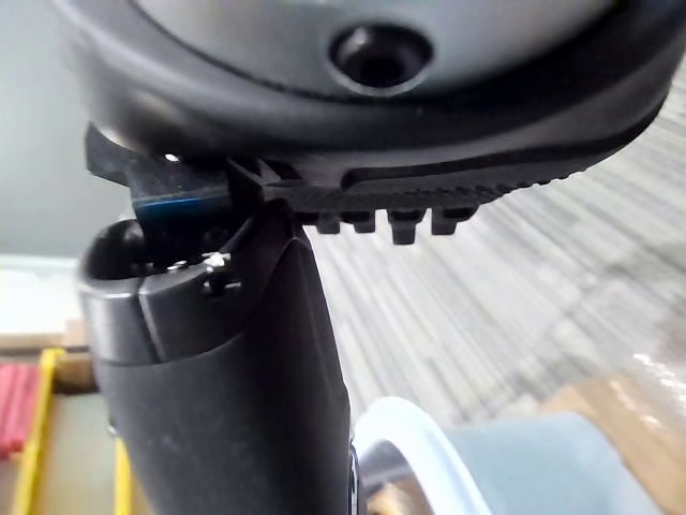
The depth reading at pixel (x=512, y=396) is 28.2 inches.
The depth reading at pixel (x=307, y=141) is 2.1 inches.
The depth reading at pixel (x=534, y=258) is 28.3 inches.
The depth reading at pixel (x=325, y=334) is 3.0 inches.
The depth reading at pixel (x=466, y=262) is 33.2 inches.
